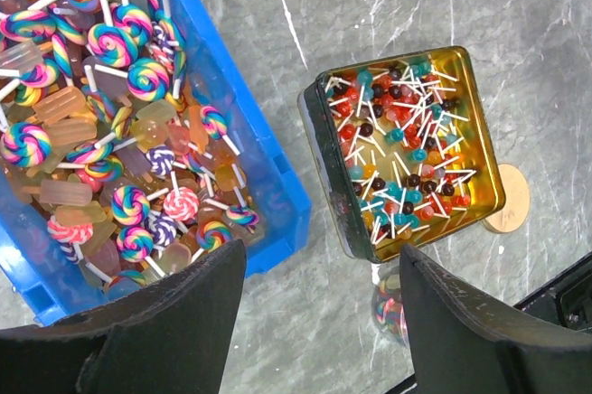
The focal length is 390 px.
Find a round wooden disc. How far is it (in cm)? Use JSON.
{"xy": [504, 221], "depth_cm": 46.3}
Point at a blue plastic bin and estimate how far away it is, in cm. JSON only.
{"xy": [6, 223], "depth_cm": 18.4}
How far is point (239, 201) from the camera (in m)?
0.277
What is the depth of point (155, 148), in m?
0.276
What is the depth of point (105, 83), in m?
0.241
